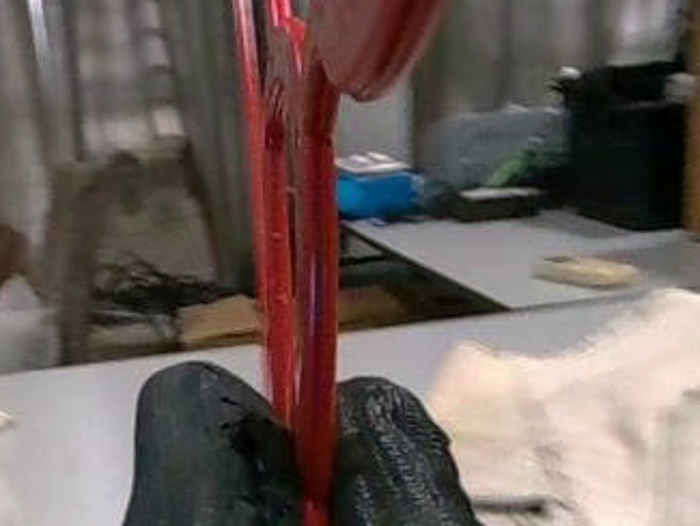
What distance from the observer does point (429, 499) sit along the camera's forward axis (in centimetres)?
7.1

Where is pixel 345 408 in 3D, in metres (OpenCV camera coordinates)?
(0.000, 0.014, 0.085)

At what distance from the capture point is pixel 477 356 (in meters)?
0.728

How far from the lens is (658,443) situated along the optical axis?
19.76 inches

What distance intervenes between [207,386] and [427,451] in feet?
0.069

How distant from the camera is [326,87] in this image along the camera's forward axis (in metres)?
0.077

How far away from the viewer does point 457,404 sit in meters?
0.629

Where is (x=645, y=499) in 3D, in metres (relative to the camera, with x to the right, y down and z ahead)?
(0.148, 0.121, 0.455)

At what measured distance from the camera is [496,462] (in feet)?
1.660

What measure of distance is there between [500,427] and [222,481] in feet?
1.714

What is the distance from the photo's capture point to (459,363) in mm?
713

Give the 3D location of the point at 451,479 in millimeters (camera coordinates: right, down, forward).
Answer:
(9, 19, 77)

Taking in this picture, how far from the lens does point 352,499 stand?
0.072m

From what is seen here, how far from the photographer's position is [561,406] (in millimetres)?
581
